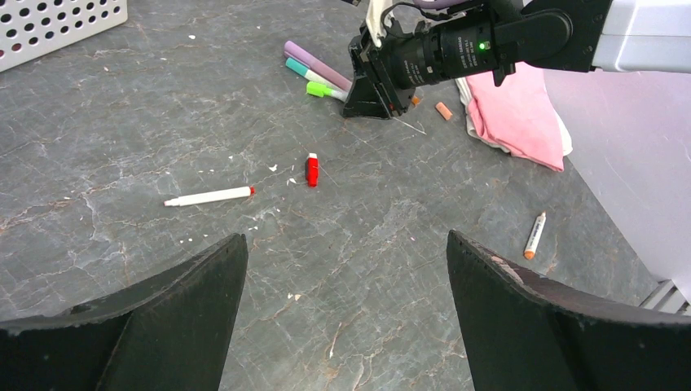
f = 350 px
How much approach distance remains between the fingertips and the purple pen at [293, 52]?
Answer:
Approximately 37.0 centimeters
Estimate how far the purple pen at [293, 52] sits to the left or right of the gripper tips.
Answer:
Left by 7.3 centimeters
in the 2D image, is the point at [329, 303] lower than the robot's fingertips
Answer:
Yes
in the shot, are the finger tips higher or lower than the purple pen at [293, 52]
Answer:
Lower
